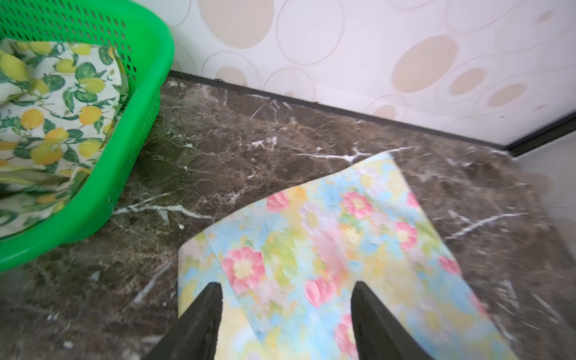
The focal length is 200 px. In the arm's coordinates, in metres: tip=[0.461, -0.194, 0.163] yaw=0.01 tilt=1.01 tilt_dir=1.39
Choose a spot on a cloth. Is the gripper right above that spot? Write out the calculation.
Cloth: at (345, 229)
Going straight down, the gripper lands at: (247, 297)
Offset right in the picture ≈ 0.132 m
Offset up in the picture ≈ 0.080 m
Picture right, in the arm's axes = (cos(yaw), sin(yaw)) = (cos(0.01), sin(0.01)) = (1.000, 0.010)
Picture up, in the arm's axes = (-sin(yaw), cos(yaw)) = (-0.010, 1.000)
Move = offset right · picture right + offset up · picture up = 0.132 · (1.000, 0.010) + 0.080 · (-0.010, 1.000) = (0.131, 0.081) m
Goal = tip + move = (0.461, -0.194) + (0.131, 0.081) = (0.592, -0.113) m
Distance to move = √(0.131² + 0.081²) = 0.154 m
Lined up (within 0.02 m)? 0.154 ≥ 0.02, so no
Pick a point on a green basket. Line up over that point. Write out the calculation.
Green basket: at (112, 23)
Going straight down, the gripper lands at: (247, 297)
Offset right in the picture ≈ -0.182 m
Offset up in the picture ≈ 0.255 m
Picture right, in the arm's axes = (cos(yaw), sin(yaw)) = (cos(0.01), sin(0.01)) = (1.000, 0.010)
Picture up, in the arm's axes = (-sin(yaw), cos(yaw)) = (-0.010, 1.000)
Move = offset right · picture right + offset up · picture up = -0.182 · (1.000, 0.010) + 0.255 · (-0.010, 1.000) = (-0.185, 0.253) m
Goal = tip + move = (0.461, -0.194) + (-0.185, 0.253) = (0.276, 0.059) m
Distance to move = √((-0.185)² + 0.253²) = 0.313 m
Lined up before moving (within 0.02 m)? 0.313 ≥ 0.02, so no
